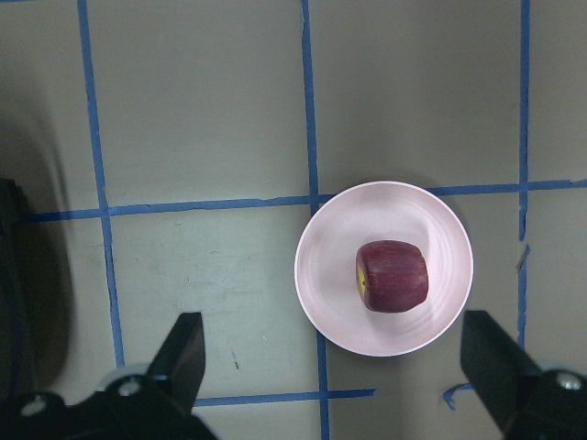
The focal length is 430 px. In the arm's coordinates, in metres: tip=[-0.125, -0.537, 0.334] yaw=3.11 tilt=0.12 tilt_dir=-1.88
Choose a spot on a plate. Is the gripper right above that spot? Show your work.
Plate: at (373, 211)
Spot straight below the gripper: (309, 228)
Error right in the picture ≈ 0.074 m
Error up in the picture ≈ 0.015 m
Picture right, in the arm's axes = (cos(yaw), sin(yaw)) = (cos(3.11), sin(3.11)) = (-1.000, 0.032)
Picture up, in the arm's axes = (-sin(yaw), cos(yaw)) = (-0.032, -1.000)
Move = error right * picture right + error up * picture up = 0.074 * (-1.000, 0.032) + 0.015 * (-0.032, -1.000) = (-0.074, -0.013) m
New position = tip + move = (-0.125, -0.537) + (-0.074, -0.013) = (-0.199, -0.550) m
Length of the move = sqrt((-0.074)^2 + (-0.013)^2) = 0.075 m
Lined up (within 0.02 m)? 0.075 >= 0.02, so no
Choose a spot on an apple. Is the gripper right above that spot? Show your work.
Apple: at (392, 274)
Spot straight below the gripper: (309, 228)
Error right in the picture ≈ 0.079 m
Error up in the picture ≈ -0.041 m
Picture right, in the arm's axes = (cos(yaw), sin(yaw)) = (cos(3.11), sin(3.11)) = (-1.000, 0.032)
Picture up, in the arm's axes = (-sin(yaw), cos(yaw)) = (-0.032, -1.000)
Move = error right * picture right + error up * picture up = 0.079 * (-1.000, 0.032) + (-0.041) * (-0.032, -1.000) = (-0.078, 0.044) m
New position = tip + move = (-0.125, -0.537) + (-0.078, 0.044) = (-0.203, -0.493) m
Length of the move = sqrt((-0.078)^2 + 0.044^2) = 0.090 m
Lined up (within 0.02 m)? 0.090 >= 0.02, so no
